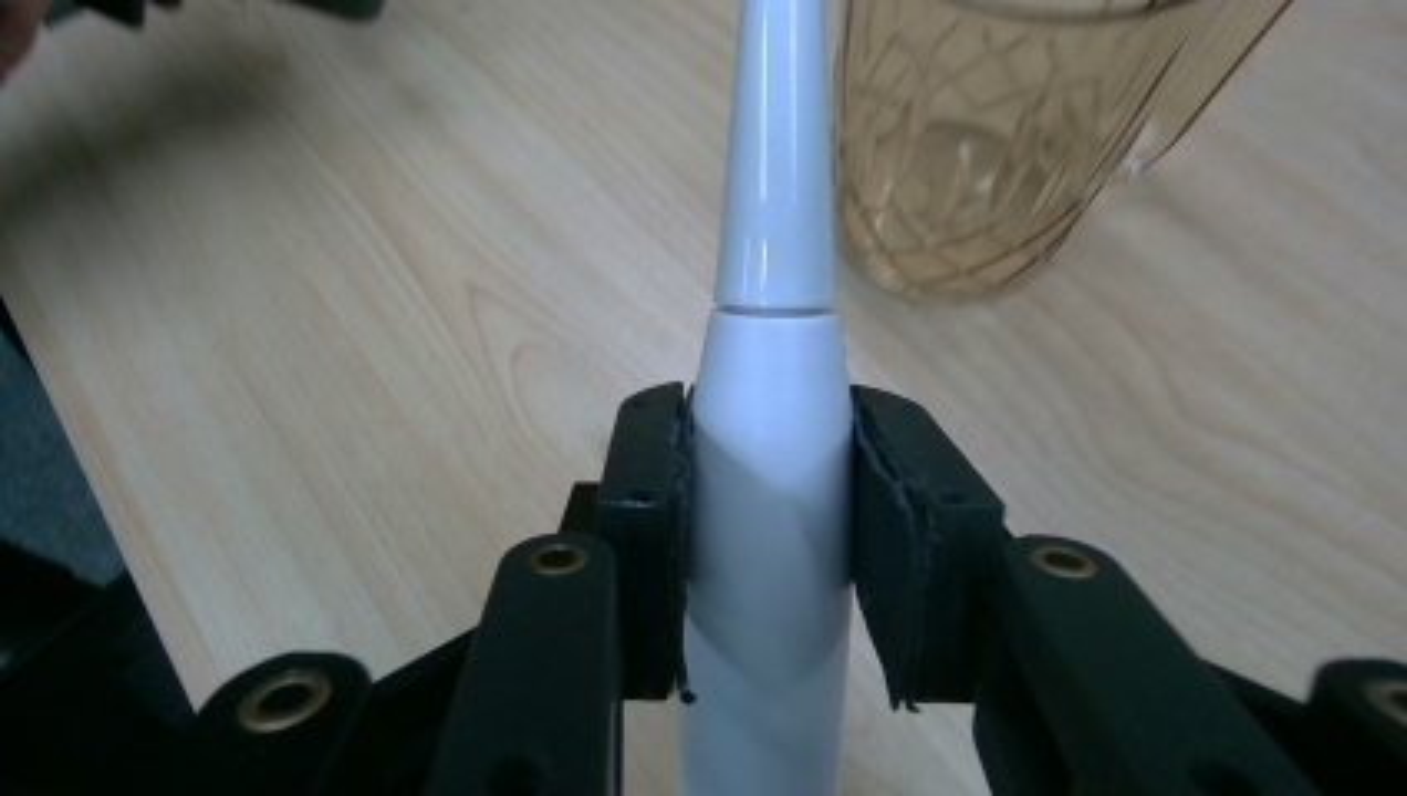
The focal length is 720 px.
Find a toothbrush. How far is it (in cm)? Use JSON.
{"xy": [768, 538], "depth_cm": 8.9}
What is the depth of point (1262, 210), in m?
0.212
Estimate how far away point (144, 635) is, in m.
0.346
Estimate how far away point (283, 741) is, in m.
0.052
